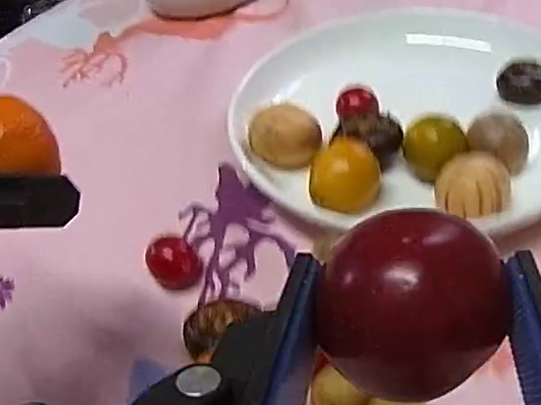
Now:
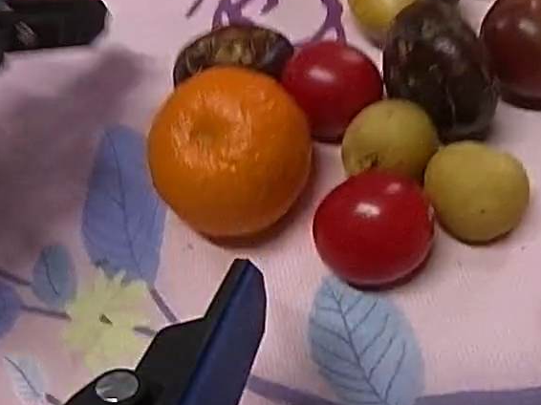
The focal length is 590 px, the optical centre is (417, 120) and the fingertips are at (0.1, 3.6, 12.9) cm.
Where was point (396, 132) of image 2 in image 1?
[344, 390]
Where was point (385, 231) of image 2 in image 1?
out of view
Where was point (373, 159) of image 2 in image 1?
out of view
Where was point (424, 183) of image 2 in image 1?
out of view
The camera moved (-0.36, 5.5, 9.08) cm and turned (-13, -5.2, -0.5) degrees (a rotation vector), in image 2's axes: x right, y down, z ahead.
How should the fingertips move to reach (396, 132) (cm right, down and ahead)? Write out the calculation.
Same point in image 1: (344, 390)
Lens distortion: too large to triangulate
Depth: about 15.8 cm
Right of the camera = (x - centre x) * depth / focal length = (396 - 417) * 15.8 / 590 = -0.6 cm
Down from the camera = (y - centre y) * depth / focal length = (132 - 120) * 15.8 / 590 = 0.3 cm
Offset = (right, down, depth) - fingertips = (-0.6, 0.3, 15.8) - (0.1, 3.6, 12.9) = (-0.7, -3.3, 2.9) cm
Is that point where the fingertips would close? no
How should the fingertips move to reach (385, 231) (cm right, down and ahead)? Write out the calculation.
Same point in image 1: out of view, so can't triangulate
Depth: about 14.0 cm
Right of the camera = (x - centre x) * depth / focal length = (385 - 417) * 14.0 / 590 = -0.8 cm
Down from the camera = (y - centre y) * depth / focal length = (231 - 120) * 14.0 / 590 = 2.6 cm
Offset = (right, down, depth) - fingertips = (-0.8, 2.6, 14.0) - (0.1, 3.6, 12.9) = (-0.9, -1.0, 1.1) cm
Is that point where the fingertips would close? maybe
